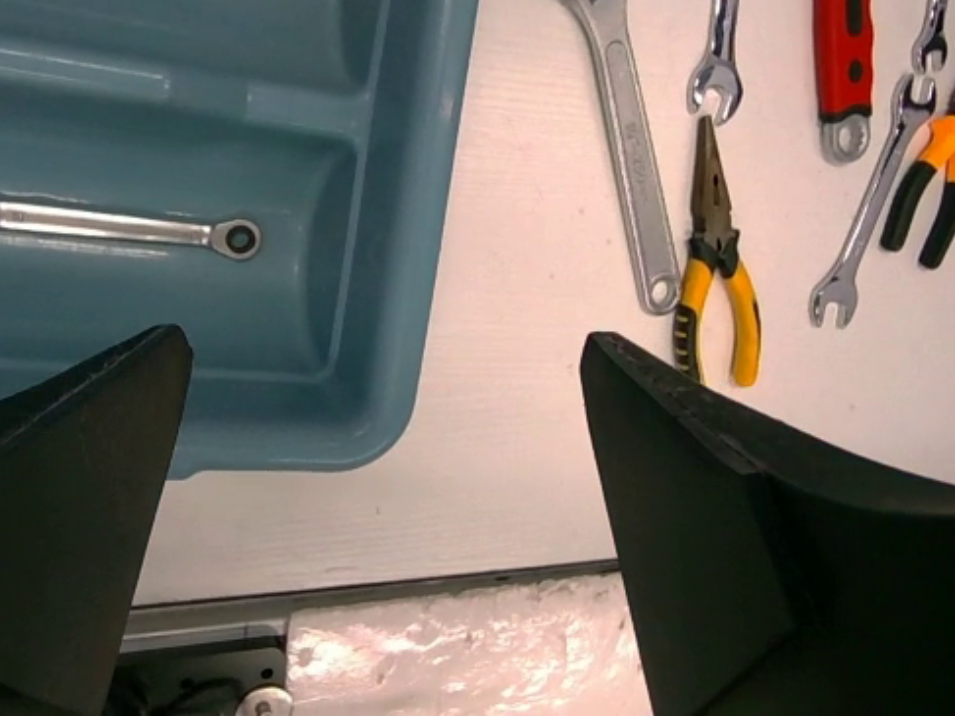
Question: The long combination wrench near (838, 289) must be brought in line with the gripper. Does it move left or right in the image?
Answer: left

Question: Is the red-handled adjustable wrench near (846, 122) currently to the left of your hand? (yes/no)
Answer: no

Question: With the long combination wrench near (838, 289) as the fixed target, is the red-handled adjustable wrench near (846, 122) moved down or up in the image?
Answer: down

